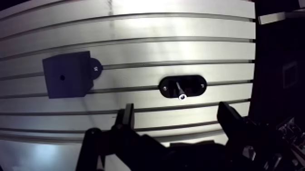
**Need the black oval cradle at 195,85's length. A rough figure will do. Say it as you would aloud.**
eleven centimetres

**Which is further off, the dark square block at 67,74 or the black oval cradle at 195,85?**
the black oval cradle

